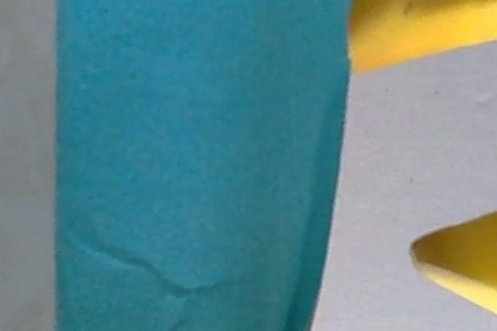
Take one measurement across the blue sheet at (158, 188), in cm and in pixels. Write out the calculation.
Actual size ≈ 2.5 cm
Endpoints: (58, 188), (334, 188)
Size in the image = 334 − 58 = 276 px
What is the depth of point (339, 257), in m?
0.210
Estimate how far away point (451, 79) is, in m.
0.215
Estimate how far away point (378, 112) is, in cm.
20.9
